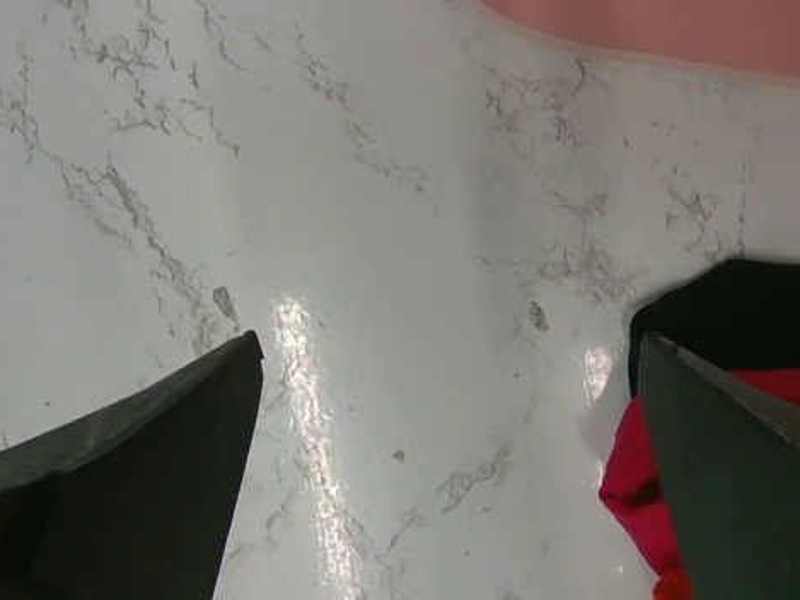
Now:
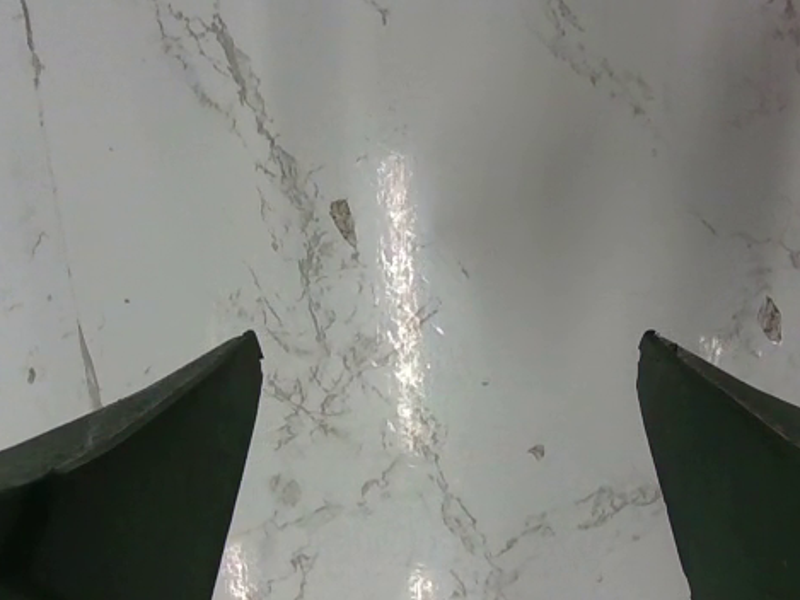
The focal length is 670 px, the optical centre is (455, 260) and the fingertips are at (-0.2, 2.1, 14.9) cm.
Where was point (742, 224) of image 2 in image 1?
[504, 254]
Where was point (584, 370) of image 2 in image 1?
[421, 382]
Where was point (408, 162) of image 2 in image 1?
[267, 251]
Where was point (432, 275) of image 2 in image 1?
[296, 332]
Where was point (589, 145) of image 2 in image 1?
[392, 217]
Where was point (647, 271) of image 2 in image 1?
[450, 299]
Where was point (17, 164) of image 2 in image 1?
out of view
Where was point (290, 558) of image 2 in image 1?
out of view
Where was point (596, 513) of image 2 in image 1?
[452, 497]
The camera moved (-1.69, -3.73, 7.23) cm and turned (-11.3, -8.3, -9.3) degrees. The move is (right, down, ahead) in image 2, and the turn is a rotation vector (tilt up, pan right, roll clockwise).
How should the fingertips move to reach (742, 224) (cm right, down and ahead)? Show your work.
Same point in image 1: (504, 254)
Lens distortion: small
With the camera's turn undone = (504, 254) rotated by (11.3, 8.3, 9.3) degrees = (617, 135)
Parallax in x = 617 - 742 = -125 px
Pixels from centre = 617 - 455 = 162 px
Depth = (focal length × move right - pixels from centre × move ahead) / parallax = (670 × (-1.69) - 162 × 7.23) / (-125) = (-1132.3 - 1171.26) / (-125) = -2303.56 / (-125) = 18.4 cm
Right of the camera = (x - centre x) × depth / focal length = (742 - 455) × 18.4 / 670 = 7.9 cm
Down from the camera = (y - centre y) × depth / focal length = (224 - 260) × 18.4 / 670 = -1.0 cm
From the fingertips = (right, down, depth) - fingertips = (7.9, -1.0, 18.4) - (-0.2, 2.1, 14.9) = (8.1, -3.1, 3.5) cm
Is that point where the fingertips would close? no
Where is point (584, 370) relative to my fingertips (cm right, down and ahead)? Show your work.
Same point in image 1: (421, 382)
Lens distortion: small
With the camera's turn undone = (421, 382) rotated by (11.3, 8.3, 9.3) degrees = (510, 250)
Parallax in y = 250 - 370 = -120 px
Pixels from centre = 250 - 260 = -10 px
Depth = (focal length × move down - pixels from centre × move ahead) / parallax = (670 × (-3.73) - (-10) × 7.23) / (-120) = (-2499.1 - (-72.3)) / (-120) = -2426.8 / (-120) = 20.2 cm
Right of the camera = (x - centre x) × depth / focal length = (584 - 455) × 20.2 / 670 = 3.9 cm
Down from the camera = (y - centre y) × depth / focal length = (370 - 260) × 20.2 / 670 = 3.3 cm
From the fingertips = (right, down, depth) - fingertips = (3.9, 3.3, 20.2) - (-0.2, 2.1, 14.9) = (4.1, 1.2, 5.3) cm
Is that point where the fingertips would close? no
